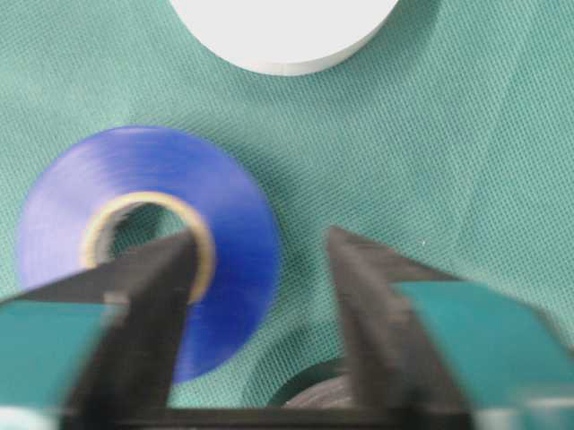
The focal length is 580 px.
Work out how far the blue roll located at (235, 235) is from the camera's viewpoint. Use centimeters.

16.3cm

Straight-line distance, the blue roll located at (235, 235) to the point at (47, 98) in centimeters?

7.6cm

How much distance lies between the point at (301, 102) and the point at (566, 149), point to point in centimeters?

8.4cm

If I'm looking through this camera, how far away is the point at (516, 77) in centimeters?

18.2cm

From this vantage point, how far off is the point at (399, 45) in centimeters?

18.2cm

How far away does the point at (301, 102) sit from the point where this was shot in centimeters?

18.2cm

